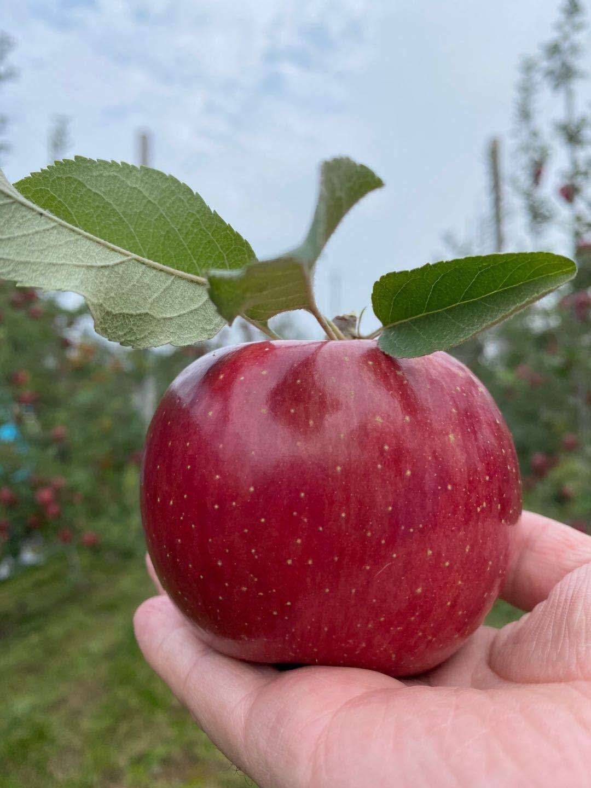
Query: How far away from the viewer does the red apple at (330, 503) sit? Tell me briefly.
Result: 17.6 centimetres or so.
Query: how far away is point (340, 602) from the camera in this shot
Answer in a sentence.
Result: The camera is 18.1 centimetres from point (340, 602).
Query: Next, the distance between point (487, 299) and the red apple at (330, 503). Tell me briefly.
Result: Close to 5.6 centimetres.
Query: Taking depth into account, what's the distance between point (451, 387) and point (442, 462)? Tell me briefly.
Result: Straight line: 2.0 centimetres.
